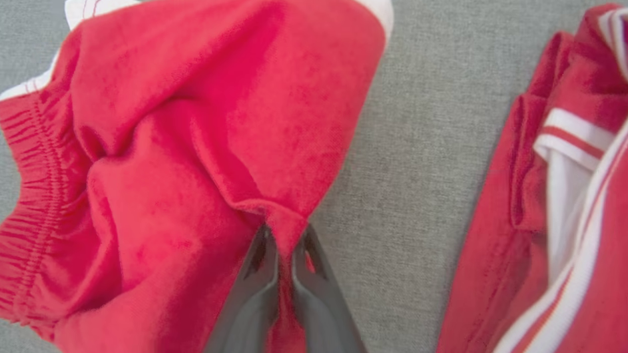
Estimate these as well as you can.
the spot at (x=248, y=42) vs the spot at (x=6, y=192) nearer - the spot at (x=248, y=42)
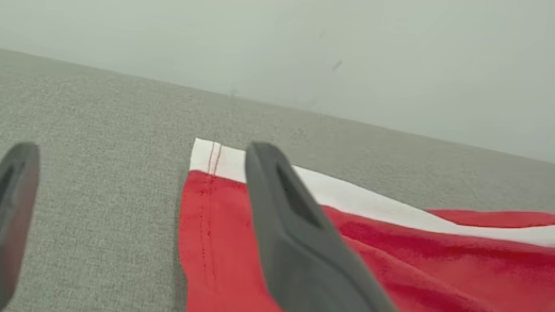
the spot at (x=265, y=81) vs the spot at (x=173, y=113) nearer - the spot at (x=173, y=113)
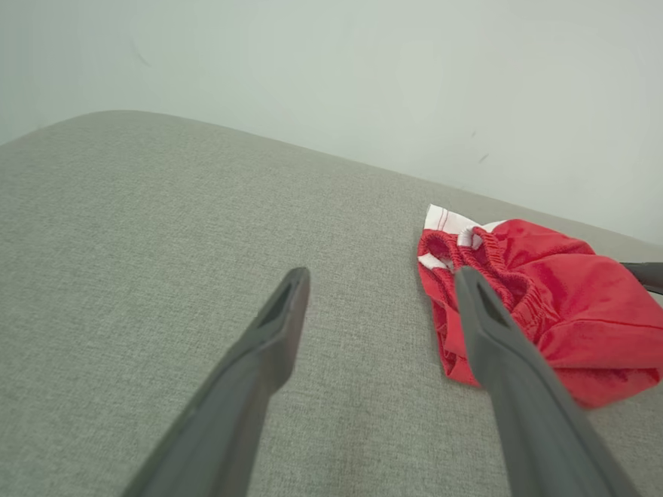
the spot at (x=601, y=192) vs the spot at (x=102, y=481) nearer - the spot at (x=102, y=481)
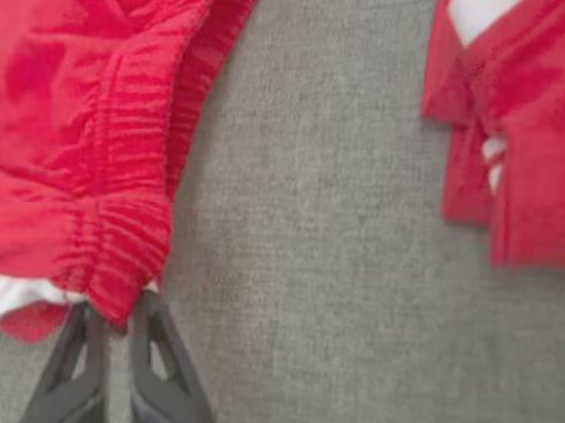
the spot at (x=435, y=382) vs the spot at (x=343, y=91) nearer - the spot at (x=435, y=382)
